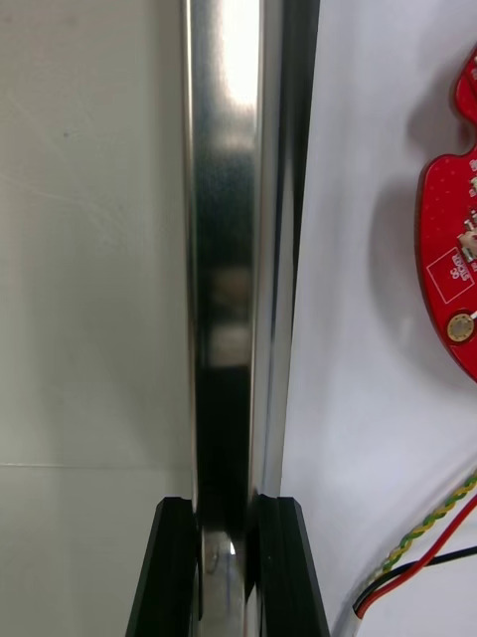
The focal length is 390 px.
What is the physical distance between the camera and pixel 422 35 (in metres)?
0.076

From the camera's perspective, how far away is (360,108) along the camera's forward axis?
80 millimetres

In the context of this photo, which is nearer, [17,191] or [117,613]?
[17,191]

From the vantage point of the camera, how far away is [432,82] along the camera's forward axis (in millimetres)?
79

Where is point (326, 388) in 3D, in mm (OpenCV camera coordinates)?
(25, 18, 103)

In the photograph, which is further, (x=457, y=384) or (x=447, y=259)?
(x=457, y=384)

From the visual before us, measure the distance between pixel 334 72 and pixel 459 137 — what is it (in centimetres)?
3.0

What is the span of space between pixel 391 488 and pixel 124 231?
10.3cm

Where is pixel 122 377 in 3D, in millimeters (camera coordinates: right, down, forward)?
(-29, 16, 106)

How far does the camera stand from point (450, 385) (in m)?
0.103

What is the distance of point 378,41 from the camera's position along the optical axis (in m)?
0.077

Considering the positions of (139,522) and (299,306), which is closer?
(299,306)

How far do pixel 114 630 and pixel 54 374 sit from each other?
0.104 m

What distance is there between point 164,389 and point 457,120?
0.305 feet

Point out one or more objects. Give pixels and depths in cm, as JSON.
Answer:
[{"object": "circuit board", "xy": [453, 279], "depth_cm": 8.2}]

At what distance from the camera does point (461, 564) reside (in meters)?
0.125

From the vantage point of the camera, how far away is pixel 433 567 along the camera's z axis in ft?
0.410

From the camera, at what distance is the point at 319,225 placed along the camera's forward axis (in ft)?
0.289
